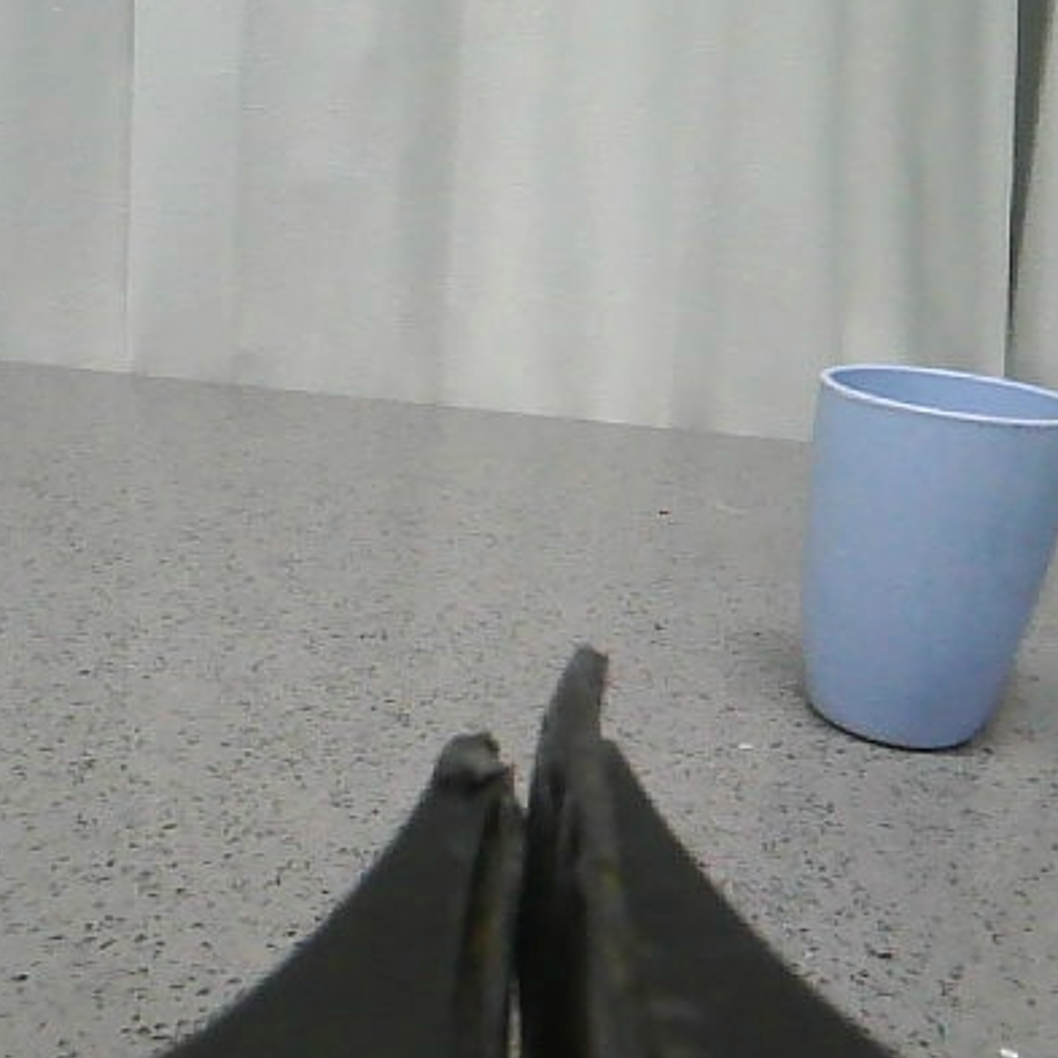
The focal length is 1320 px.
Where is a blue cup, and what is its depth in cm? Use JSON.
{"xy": [940, 553], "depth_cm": 37.2}
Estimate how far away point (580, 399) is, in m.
0.802
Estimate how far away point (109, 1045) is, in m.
0.246
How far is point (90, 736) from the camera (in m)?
0.360
